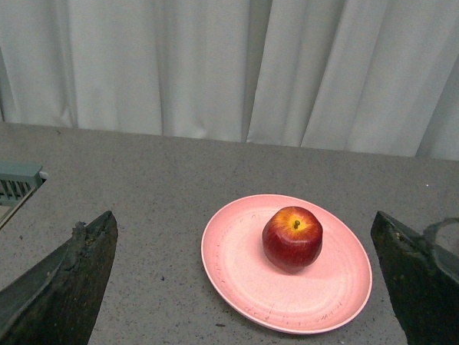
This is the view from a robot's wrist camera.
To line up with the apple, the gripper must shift right.
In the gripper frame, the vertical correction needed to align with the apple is 198 millimetres down.
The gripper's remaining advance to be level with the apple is 211 millimetres.
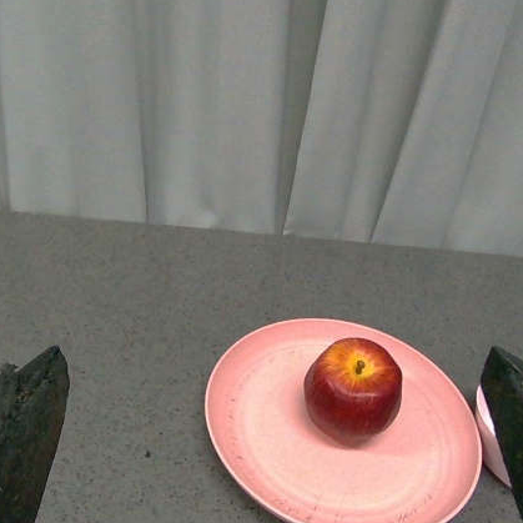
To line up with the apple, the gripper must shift right.
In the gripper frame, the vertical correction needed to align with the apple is 200 millimetres down.
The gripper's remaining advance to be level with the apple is 215 millimetres.
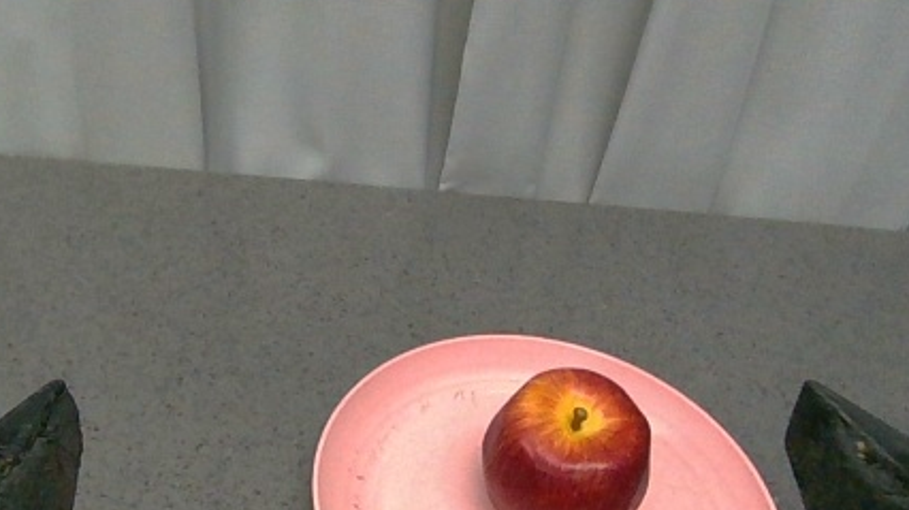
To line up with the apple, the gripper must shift right.
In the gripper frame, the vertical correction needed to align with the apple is 198 millimetres down.
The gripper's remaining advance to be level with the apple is 210 millimetres.
